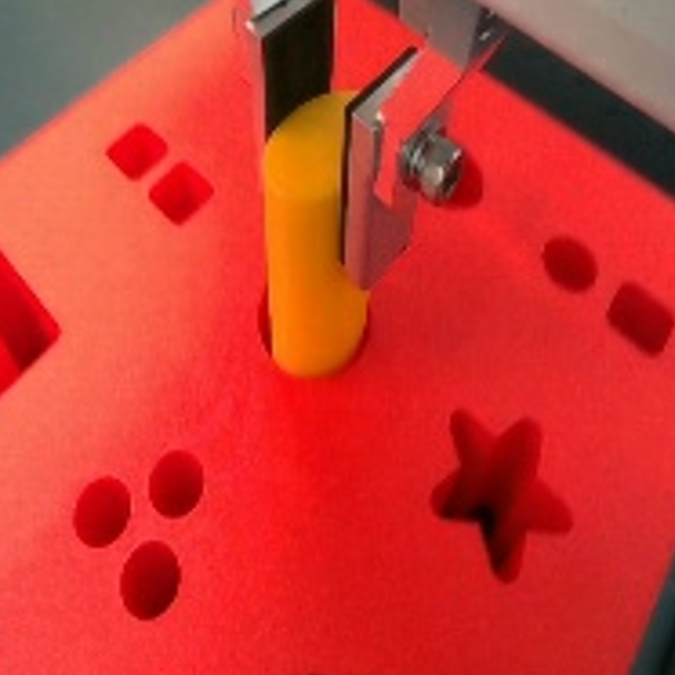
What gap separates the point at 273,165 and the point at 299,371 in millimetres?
51

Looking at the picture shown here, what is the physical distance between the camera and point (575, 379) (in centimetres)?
17.9

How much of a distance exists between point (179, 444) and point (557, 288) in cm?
12.8

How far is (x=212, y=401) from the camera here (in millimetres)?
165

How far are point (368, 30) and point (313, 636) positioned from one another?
18.7 cm

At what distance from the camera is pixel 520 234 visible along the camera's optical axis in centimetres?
20.1

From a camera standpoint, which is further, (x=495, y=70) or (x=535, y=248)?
(x=495, y=70)

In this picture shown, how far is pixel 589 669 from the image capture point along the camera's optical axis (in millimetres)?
142

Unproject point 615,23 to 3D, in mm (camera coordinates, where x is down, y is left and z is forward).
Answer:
(-27, -32, 67)

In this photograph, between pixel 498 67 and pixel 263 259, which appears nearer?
pixel 263 259

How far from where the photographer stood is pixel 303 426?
0.163 meters

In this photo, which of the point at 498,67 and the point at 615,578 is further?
the point at 498,67

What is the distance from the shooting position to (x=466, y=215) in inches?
8.06

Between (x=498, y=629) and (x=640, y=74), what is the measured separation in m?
0.111

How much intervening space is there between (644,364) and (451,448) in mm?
67

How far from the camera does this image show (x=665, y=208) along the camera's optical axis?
20.8 cm

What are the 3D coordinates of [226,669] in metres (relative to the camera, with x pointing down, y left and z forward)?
(0.059, 0.026, 0.134)

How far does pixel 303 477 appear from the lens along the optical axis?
6.14 inches

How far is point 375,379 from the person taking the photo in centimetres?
17.4

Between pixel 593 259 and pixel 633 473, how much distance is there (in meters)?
0.058

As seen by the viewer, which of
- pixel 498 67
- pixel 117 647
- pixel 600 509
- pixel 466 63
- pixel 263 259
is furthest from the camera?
pixel 498 67

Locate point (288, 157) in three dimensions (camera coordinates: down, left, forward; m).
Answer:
(-0.033, 0.012, 0.137)

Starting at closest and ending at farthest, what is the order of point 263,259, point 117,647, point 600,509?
point 117,647 < point 600,509 < point 263,259
